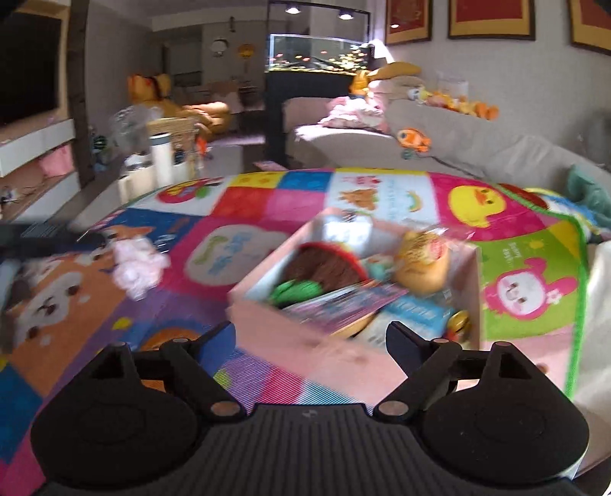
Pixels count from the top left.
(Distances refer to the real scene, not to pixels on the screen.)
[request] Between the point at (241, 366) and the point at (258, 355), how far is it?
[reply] 1.9 cm
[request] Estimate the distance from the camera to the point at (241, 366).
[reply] 23.2 cm
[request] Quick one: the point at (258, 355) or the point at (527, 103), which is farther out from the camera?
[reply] the point at (527, 103)
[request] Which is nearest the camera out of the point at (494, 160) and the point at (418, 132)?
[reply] the point at (494, 160)
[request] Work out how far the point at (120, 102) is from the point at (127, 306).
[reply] 396.6 cm
